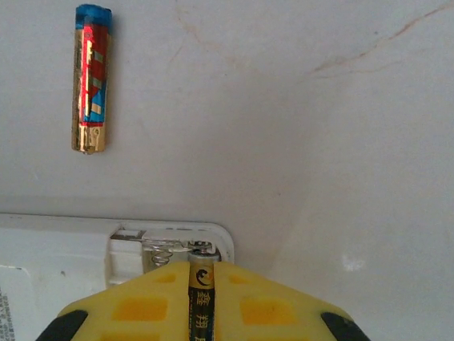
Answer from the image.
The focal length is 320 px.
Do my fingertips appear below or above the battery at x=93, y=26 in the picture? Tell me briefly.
In the picture, the fingertips are below the battery at x=93, y=26.
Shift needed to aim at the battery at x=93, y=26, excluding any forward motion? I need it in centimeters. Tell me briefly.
Move the gripper 3.2 centimetres left and 6.7 centimetres up.
